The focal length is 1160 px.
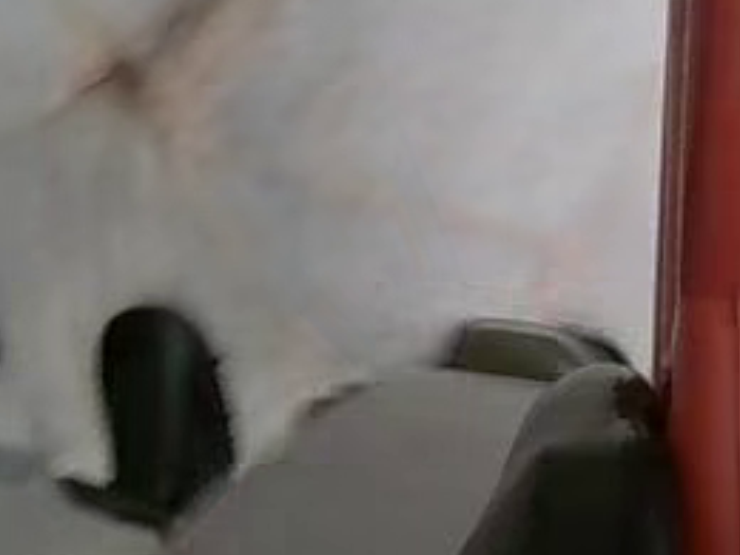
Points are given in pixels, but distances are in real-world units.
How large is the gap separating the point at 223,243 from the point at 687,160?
58.7 cm

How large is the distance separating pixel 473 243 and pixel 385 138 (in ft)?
0.238

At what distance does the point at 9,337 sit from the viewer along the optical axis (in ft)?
2.237

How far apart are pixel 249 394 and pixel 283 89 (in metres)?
0.166

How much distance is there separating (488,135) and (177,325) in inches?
7.45

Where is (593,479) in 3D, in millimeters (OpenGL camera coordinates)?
(13, -12, -67)

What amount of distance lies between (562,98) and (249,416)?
0.800 ft

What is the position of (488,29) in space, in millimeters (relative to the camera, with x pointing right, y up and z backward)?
(63, 129, -615)

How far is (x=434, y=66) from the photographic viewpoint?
24.50 inches

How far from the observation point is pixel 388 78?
628 millimetres

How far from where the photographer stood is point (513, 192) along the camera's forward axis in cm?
61.6

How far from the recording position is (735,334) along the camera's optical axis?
7.0 centimetres

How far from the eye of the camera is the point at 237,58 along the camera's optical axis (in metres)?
0.645

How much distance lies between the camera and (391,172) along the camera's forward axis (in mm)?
630

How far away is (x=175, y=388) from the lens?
0.583 m

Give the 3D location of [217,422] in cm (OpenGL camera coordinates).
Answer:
(-7.6, -7.5, -60.2)

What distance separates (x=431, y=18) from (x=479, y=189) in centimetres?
9.2

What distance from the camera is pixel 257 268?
648 millimetres
